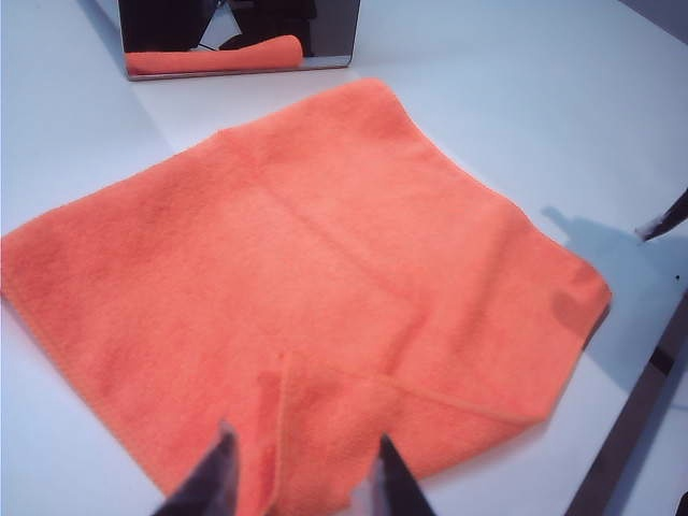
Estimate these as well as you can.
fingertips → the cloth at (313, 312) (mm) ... 171
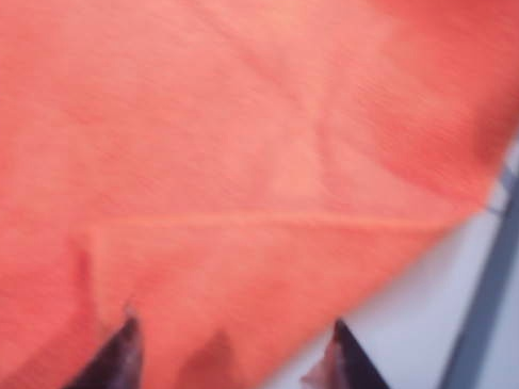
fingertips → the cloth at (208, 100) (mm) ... 113
